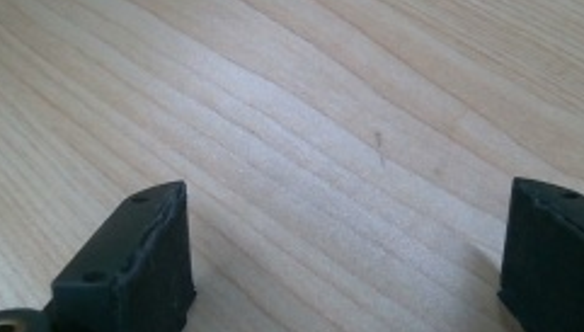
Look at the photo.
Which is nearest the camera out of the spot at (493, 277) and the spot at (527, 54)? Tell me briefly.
The nearer one is the spot at (493, 277).
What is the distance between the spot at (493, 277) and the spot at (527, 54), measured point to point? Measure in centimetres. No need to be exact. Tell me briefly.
About 6 cm.
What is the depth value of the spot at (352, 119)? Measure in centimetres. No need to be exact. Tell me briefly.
The spot at (352, 119) sits about 13 cm away.
